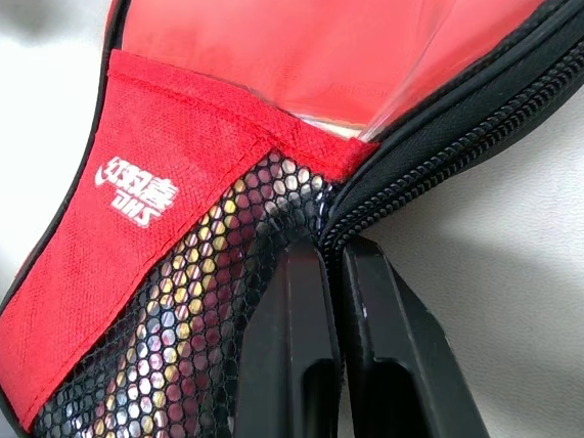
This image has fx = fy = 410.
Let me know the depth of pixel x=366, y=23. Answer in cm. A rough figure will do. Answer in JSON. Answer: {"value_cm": 11}
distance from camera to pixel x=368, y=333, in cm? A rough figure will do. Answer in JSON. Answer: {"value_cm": 6}
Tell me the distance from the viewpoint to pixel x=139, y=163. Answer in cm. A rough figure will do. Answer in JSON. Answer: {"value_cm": 12}
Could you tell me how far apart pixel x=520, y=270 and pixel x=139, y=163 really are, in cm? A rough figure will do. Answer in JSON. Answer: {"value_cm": 11}
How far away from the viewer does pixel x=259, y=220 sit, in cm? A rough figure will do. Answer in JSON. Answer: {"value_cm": 10}
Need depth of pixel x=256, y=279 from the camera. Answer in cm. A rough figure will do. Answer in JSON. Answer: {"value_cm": 10}
